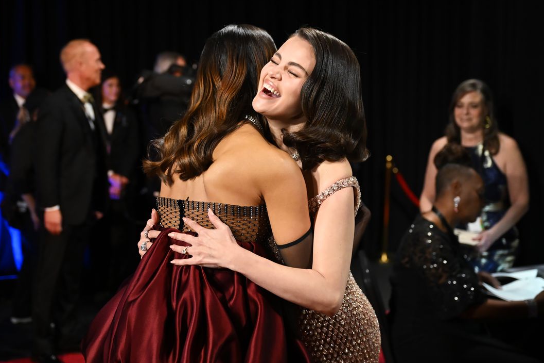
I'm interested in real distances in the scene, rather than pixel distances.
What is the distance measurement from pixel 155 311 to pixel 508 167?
10.6 feet

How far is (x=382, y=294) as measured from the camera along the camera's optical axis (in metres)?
4.99

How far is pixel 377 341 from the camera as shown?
1.75 metres

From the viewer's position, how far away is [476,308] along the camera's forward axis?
8.51ft

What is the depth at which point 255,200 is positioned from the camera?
1.47 metres

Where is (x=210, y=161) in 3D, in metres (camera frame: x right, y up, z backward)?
(-0.14, 0.05, -1.47)

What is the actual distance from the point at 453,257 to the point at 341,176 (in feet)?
4.29

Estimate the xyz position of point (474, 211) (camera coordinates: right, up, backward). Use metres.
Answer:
(0.91, -0.13, -2.83)

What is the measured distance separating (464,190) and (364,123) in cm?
132

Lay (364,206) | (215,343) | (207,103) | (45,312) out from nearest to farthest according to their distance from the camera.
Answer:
(215,343)
(207,103)
(364,206)
(45,312)

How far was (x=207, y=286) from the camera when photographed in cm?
140

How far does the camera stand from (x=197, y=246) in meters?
1.41

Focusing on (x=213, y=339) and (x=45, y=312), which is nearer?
(x=213, y=339)

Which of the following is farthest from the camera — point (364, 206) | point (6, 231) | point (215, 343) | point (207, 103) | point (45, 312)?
point (6, 231)

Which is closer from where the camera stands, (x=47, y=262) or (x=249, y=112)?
(x=249, y=112)

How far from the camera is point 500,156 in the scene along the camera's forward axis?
4.07 metres

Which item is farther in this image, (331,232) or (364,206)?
(364,206)

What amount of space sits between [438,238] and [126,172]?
8.75ft

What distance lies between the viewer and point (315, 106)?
1.54 meters

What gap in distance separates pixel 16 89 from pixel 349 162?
12.6 ft

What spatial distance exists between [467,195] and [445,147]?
151 cm

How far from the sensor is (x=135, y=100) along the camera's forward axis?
15.4ft

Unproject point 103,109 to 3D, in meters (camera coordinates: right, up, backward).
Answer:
(-1.25, 0.53, -4.71)
